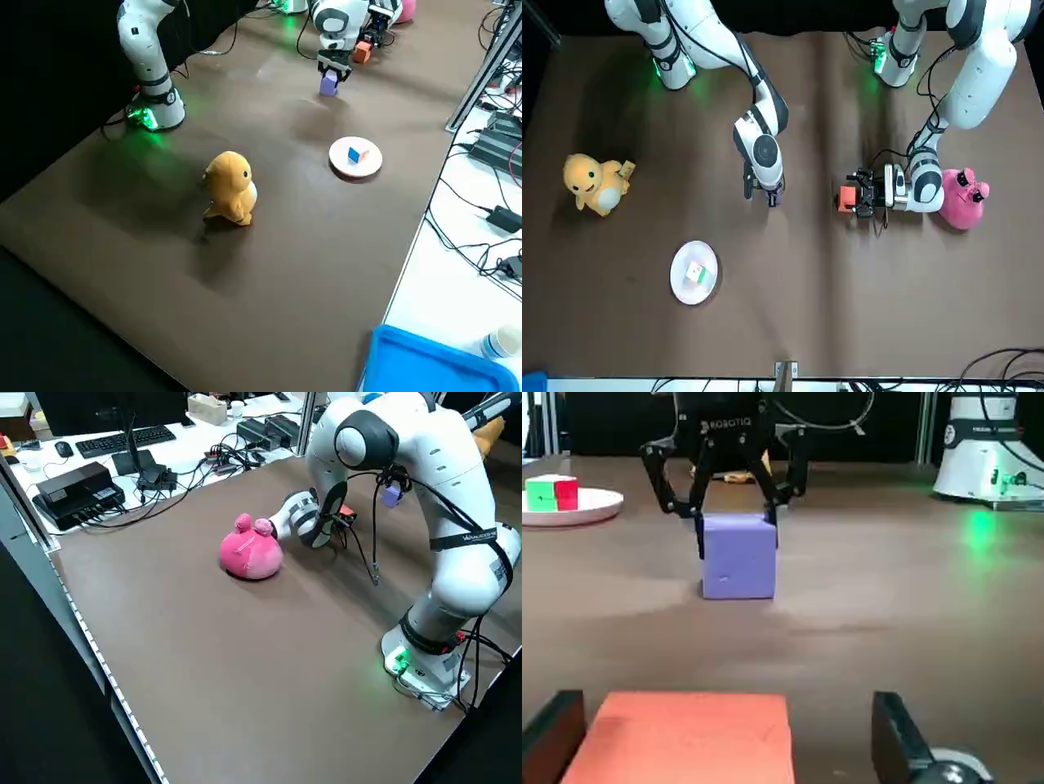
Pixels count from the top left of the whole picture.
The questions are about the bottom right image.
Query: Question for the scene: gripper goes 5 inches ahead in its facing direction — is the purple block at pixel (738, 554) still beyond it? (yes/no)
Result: yes
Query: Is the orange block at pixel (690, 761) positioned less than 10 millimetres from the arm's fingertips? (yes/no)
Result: no
